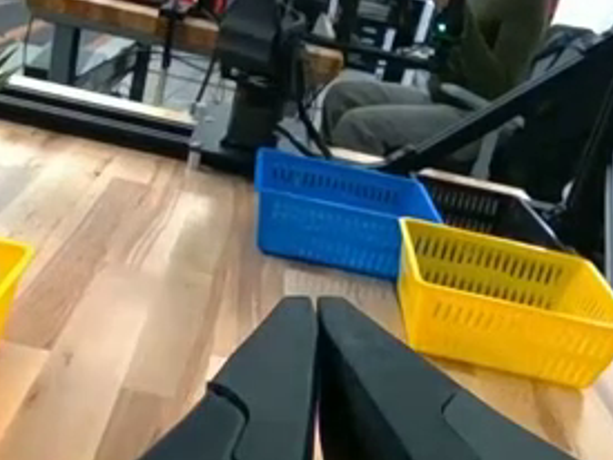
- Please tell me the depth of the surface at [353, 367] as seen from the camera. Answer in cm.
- The surface at [353, 367] sits about 8.1 centimeters away.
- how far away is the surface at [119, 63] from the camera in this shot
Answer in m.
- Roughly 2.375 meters from the viewpoint.
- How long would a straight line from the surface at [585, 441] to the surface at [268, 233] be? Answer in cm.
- It's about 25.8 centimeters.
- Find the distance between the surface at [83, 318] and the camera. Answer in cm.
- Estimated at 43.2 centimeters.
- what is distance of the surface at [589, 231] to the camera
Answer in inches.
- 30.5 inches from the camera.
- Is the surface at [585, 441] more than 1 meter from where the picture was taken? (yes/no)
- no
